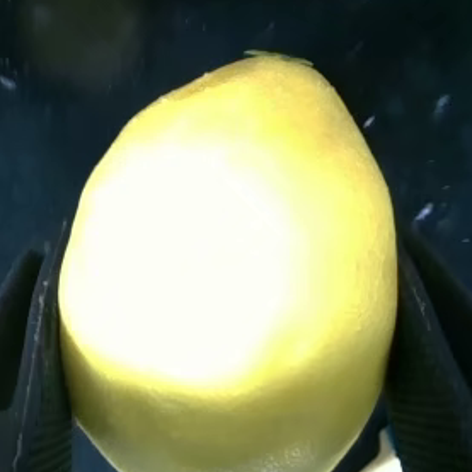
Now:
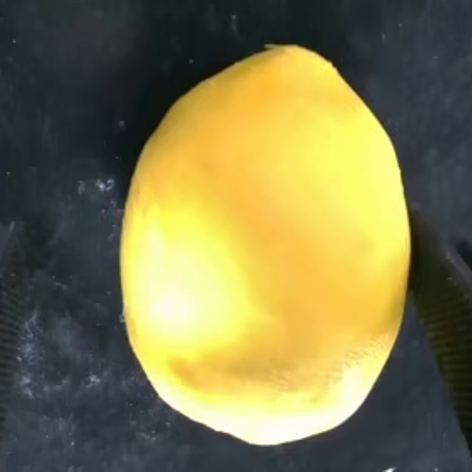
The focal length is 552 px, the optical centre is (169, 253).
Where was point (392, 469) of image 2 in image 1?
out of view
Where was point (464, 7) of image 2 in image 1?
out of view
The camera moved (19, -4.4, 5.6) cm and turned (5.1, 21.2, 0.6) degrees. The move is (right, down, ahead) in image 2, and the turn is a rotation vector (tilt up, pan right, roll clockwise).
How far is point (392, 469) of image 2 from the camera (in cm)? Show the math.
Match in image 1: out of view, so can't triangulate
Estimated depth ≈ 23.2 cm
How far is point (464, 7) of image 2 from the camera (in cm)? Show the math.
Match in image 1: out of view, so can't triangulate
Estimated depth ≈ 15.6 cm
